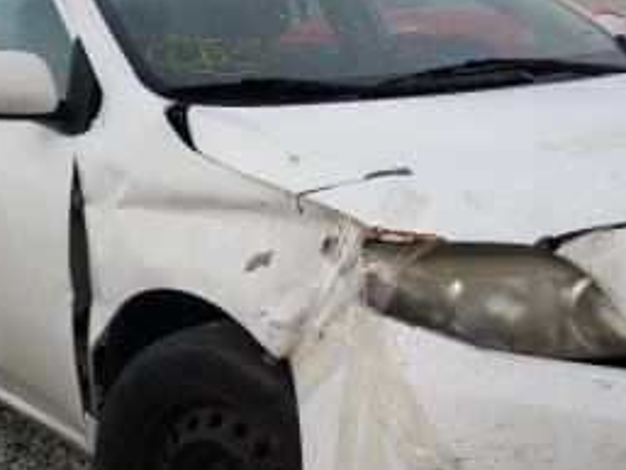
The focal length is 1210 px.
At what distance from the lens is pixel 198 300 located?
245 centimetres

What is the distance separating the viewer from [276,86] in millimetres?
2627

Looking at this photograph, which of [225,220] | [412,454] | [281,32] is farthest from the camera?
[281,32]

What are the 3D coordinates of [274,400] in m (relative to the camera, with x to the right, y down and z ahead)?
(-0.07, 0.29, 2.14)

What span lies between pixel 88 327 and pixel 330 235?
0.82 meters

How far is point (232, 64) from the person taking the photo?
273cm

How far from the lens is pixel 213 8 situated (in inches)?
115

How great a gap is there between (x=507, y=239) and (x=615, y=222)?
18 centimetres

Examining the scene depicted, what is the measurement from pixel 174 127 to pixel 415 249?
27.6 inches

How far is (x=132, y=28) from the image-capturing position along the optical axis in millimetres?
2798

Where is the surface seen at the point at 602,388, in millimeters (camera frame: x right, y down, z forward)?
(451, 238, 1843)

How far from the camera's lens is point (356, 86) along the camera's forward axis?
104 inches

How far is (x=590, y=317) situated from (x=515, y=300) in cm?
12

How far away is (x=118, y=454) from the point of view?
8.18 feet

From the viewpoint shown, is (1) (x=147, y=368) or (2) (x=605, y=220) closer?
(2) (x=605, y=220)

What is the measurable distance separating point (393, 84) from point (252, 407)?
855 millimetres

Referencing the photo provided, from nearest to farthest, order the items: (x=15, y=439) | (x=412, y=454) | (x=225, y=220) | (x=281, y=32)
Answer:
(x=412, y=454), (x=225, y=220), (x=281, y=32), (x=15, y=439)

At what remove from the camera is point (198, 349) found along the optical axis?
2.29 m

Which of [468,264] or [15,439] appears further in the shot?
[15,439]

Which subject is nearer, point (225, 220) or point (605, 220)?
point (605, 220)

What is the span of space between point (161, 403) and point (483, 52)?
3.89 ft

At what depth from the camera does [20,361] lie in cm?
305

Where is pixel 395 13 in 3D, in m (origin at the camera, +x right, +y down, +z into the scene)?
(0.21, -0.56, 3.12)
